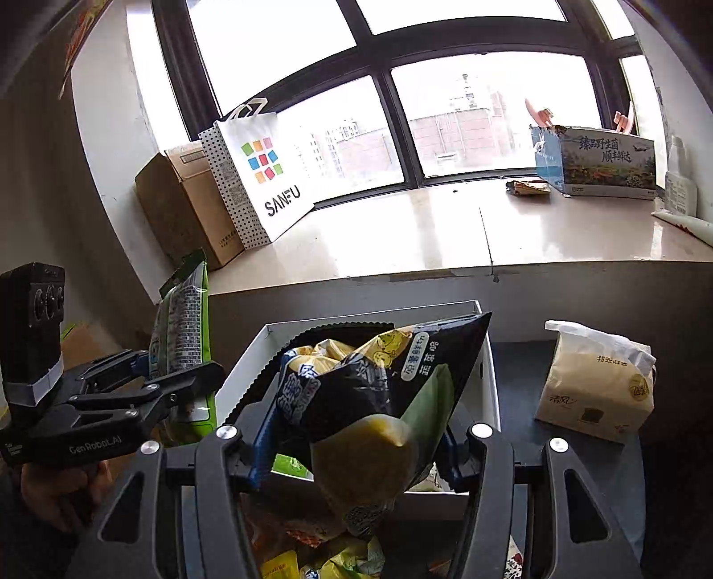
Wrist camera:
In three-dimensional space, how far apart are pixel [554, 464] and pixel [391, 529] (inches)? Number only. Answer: 9.4
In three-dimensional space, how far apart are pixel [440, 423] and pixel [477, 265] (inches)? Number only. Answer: 11.5
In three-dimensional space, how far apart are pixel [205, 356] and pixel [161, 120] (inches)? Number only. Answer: 43.6
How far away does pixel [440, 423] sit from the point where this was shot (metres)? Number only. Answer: 0.076
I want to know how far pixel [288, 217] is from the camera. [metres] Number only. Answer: 0.821
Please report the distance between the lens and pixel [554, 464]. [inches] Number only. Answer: 2.1
